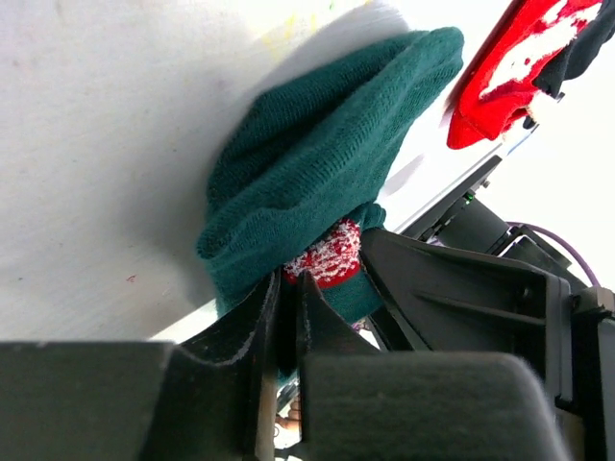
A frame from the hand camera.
Question: is it lined up with the red fabric sock within 4.7 cm or not
(Y/N)
Answer: N

Question: What's the distance from my viewpoint to the red fabric sock? Measure in cm.
Answer: 17.4 cm

